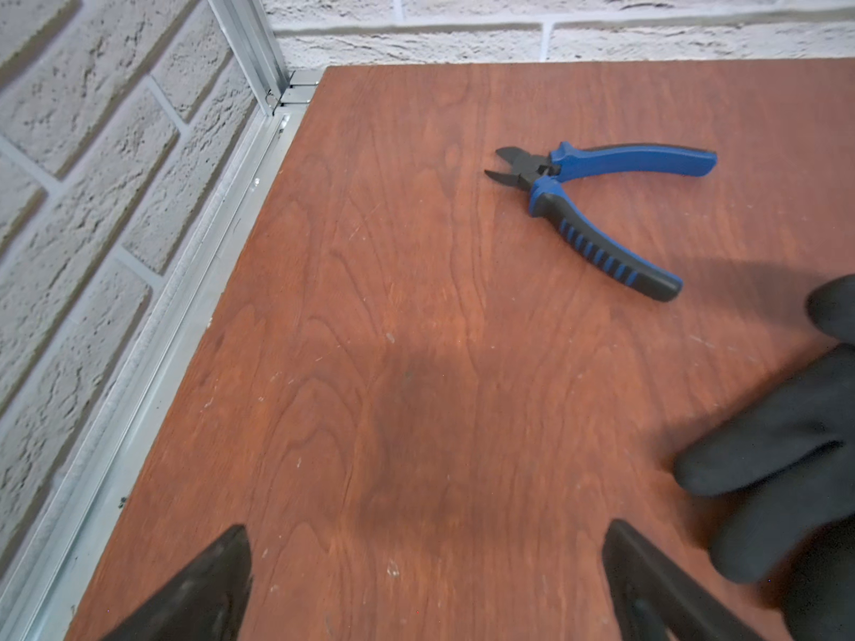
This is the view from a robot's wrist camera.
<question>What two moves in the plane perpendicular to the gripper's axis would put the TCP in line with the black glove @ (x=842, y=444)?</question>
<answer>right: 17.9 cm and down: 2.3 cm</answer>
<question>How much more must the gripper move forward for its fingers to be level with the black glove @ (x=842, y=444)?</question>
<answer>about 5.5 cm</answer>
